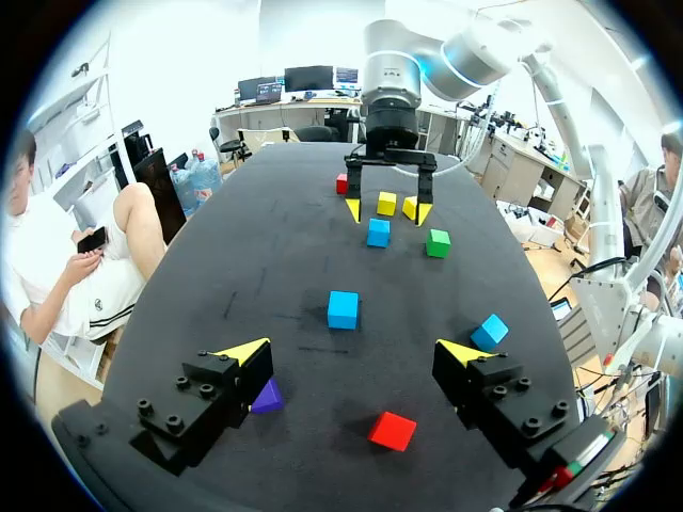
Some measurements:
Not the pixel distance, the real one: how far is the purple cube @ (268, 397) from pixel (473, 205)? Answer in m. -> 0.526
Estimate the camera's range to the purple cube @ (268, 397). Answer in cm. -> 16.0
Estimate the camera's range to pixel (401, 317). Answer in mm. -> 258
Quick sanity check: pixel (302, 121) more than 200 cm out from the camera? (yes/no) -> yes
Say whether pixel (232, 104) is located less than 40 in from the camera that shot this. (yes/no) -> no
